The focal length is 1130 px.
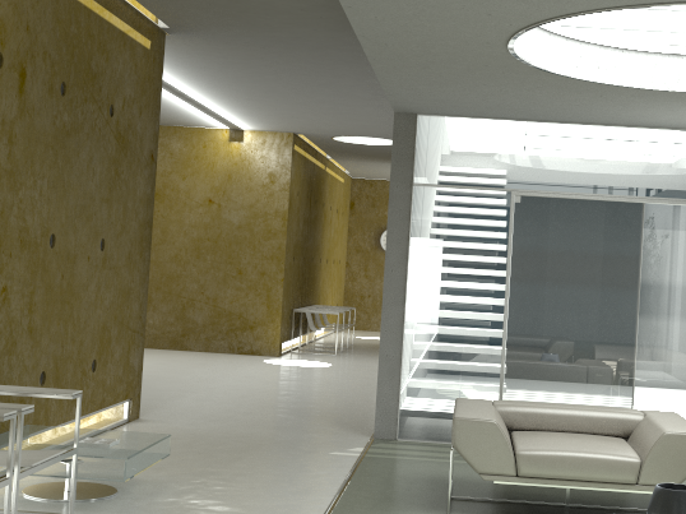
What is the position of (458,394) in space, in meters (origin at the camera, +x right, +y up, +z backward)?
(0.95, -1.13, -9.28)

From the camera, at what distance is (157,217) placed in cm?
1691

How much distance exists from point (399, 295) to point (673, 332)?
2.26 metres

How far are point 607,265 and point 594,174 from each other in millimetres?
764

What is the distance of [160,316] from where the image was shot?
55.4 ft

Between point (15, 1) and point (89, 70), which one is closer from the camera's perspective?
point (15, 1)

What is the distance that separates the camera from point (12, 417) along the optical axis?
521 centimetres

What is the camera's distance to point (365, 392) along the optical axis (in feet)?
41.7

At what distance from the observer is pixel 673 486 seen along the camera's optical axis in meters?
5.08

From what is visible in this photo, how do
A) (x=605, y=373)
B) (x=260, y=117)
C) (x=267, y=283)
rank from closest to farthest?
(x=605, y=373) < (x=260, y=117) < (x=267, y=283)

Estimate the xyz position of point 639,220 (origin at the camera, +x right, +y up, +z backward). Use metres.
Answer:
(2.42, 0.30, -9.09)

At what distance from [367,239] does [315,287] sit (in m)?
4.64

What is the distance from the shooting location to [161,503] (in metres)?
6.55

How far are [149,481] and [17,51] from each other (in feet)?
8.91

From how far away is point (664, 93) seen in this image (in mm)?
7476

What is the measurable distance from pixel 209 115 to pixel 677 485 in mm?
11226

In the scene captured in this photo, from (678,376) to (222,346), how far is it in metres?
8.95

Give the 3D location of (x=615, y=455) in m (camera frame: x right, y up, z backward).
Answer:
(1.57, -1.15, -6.45)

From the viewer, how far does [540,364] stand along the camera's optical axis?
9.17 m

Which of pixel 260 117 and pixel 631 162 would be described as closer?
pixel 631 162

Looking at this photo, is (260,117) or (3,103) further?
(260,117)

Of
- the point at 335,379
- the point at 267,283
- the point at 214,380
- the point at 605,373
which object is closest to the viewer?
the point at 605,373

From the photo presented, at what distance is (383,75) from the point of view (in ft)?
25.0
